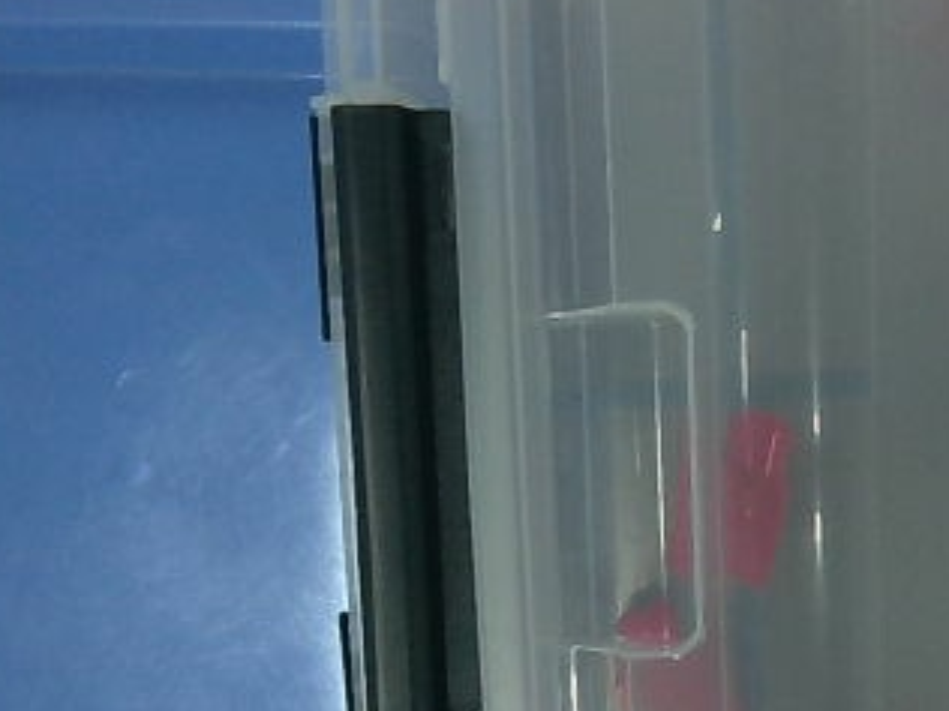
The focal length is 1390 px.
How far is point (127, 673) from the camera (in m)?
0.52
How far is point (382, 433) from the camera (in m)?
0.32
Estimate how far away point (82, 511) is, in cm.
50.8
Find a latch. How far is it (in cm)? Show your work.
Location: (406, 472)
Edges: (345, 474), (465, 467)
Size in pixels = sqrt((465 - 345)**2 + (474 - 467)**2) = 120 px
Real size ~ 2.8 cm
Depth = focal length * real size / size in pixels = 1390 * 2.8 / 120 = 32.4 cm
